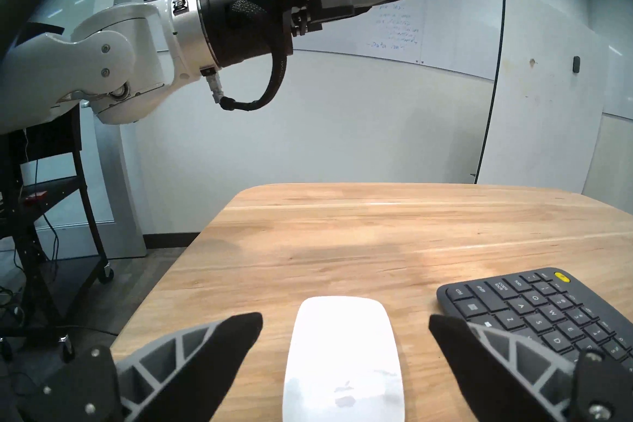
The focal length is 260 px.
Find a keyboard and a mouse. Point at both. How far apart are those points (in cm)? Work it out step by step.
Keyboard: pixel (558, 321), depth ≈ 16.3 cm
Mouse: pixel (344, 382), depth ≈ 12.6 cm
Offset in the image plane ≈ 14.9 cm
Depth offset = 16.3 - 12.6 = 3.7 cm
Distance = √(offset in the image plane² + depth offset²) = √(14.9² + 3.7²) = 15.4 cm
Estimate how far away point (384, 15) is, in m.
1.431
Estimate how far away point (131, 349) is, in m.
0.143
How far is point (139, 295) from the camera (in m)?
1.261
